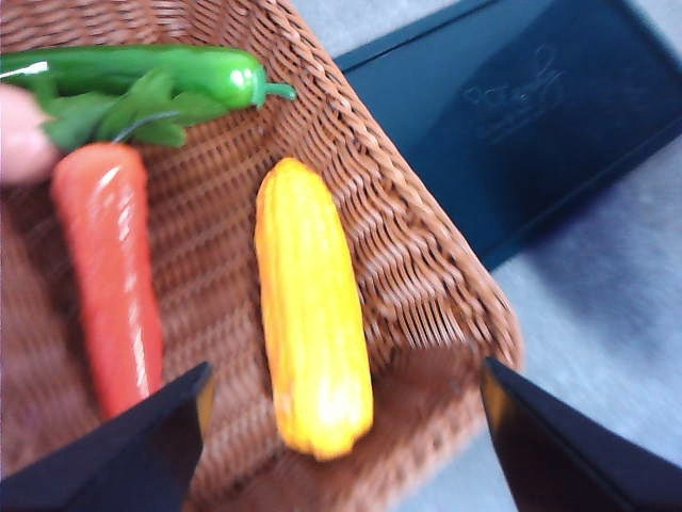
gripper tip distance to the green pepper: 19.2 centimeters
the red carrot left/right from fingers: left by 10.6 centimeters
hand lateral shift for the corn: left by 1.7 centimeters
the red carrot axial distance ahead of gripper: 8.9 centimeters
forward distance from the gripper tips along the gripper's axis to the corn: 8.5 centimeters
